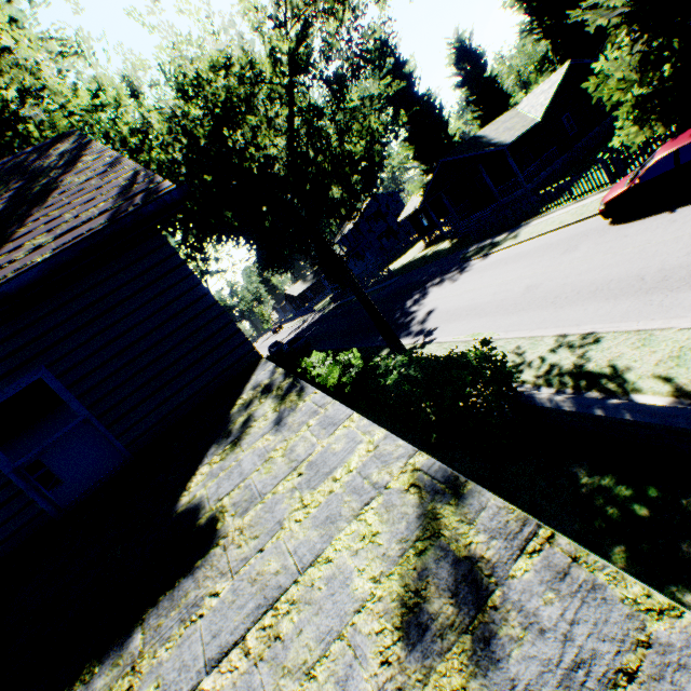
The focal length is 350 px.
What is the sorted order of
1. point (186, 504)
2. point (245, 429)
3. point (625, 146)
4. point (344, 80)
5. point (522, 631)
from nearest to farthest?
point (522, 631) → point (186, 504) → point (245, 429) → point (344, 80) → point (625, 146)

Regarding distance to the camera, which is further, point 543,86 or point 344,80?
point 543,86

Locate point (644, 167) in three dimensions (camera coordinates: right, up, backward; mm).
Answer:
(10126, 6024, -11719)

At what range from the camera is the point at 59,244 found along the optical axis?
414cm

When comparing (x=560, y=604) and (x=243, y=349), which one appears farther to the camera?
(x=243, y=349)

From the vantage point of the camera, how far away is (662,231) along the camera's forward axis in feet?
33.9

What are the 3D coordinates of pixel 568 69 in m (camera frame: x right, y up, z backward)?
(18.19, 22.51, -28.19)

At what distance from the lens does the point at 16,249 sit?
4.36 metres

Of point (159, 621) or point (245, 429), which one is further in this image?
point (245, 429)

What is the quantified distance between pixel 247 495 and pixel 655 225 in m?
14.3

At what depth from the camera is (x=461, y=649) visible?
47.3 inches

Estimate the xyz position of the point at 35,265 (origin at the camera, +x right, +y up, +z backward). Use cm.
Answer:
(-355, 92, -395)

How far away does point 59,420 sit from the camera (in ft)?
40.3

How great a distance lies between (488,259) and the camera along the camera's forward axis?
1991cm

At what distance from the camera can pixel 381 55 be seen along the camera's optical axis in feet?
33.2

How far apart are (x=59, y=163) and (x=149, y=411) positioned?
5794 millimetres

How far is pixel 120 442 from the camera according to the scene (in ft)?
14.5

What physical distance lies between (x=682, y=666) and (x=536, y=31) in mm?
48544

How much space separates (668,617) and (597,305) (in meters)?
10.3

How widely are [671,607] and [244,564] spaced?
193 cm

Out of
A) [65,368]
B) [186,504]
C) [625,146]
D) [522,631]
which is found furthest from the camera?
[625,146]

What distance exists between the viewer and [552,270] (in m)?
13.0

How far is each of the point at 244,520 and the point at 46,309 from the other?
3818 mm
